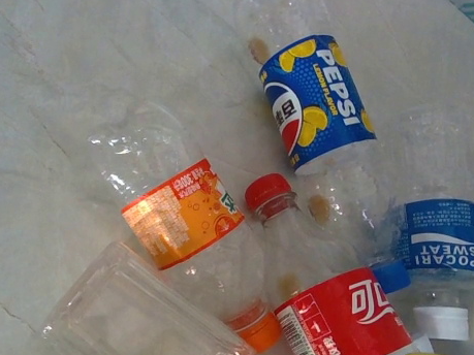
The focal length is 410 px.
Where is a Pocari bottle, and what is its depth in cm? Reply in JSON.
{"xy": [442, 247], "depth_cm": 25.1}
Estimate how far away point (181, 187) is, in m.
0.211
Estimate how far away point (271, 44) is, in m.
0.300
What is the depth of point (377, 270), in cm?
25.2
